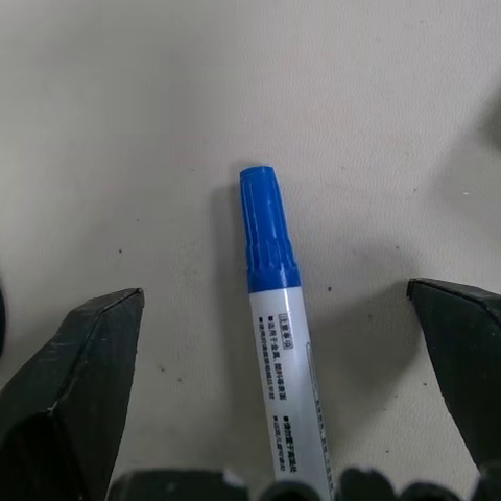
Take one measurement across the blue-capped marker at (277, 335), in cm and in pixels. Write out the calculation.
Actual size ≈ 1.3 cm
Opposite edges: (254, 339), (308, 331)
Apparent size = √((308 - 254)² + (339 - 331)²) = 55 px
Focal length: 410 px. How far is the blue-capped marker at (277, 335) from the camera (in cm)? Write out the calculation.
Depth = focal length · actual size / apparent size = 410 · 1.3 / 55 = 9.7 cm
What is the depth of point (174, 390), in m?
0.112
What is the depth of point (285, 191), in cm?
11.5
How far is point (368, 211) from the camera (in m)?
0.110
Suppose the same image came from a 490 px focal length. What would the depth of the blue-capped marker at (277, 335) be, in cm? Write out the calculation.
Depth = focal length · actual size / apparent size = 490 · 1.3 / 55 = 11.6 cm
